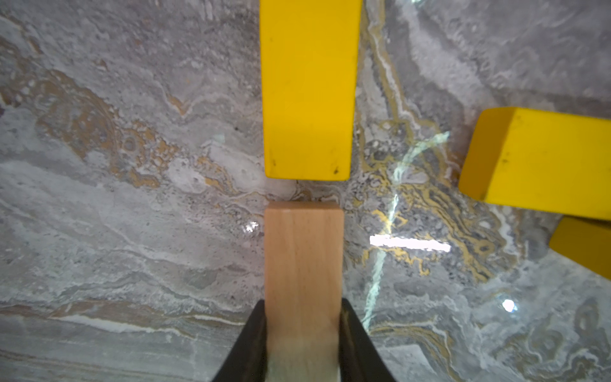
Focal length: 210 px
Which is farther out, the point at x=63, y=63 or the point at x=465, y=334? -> point at x=465, y=334
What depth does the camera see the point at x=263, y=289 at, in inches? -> 4.1
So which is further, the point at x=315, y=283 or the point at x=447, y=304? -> point at x=447, y=304
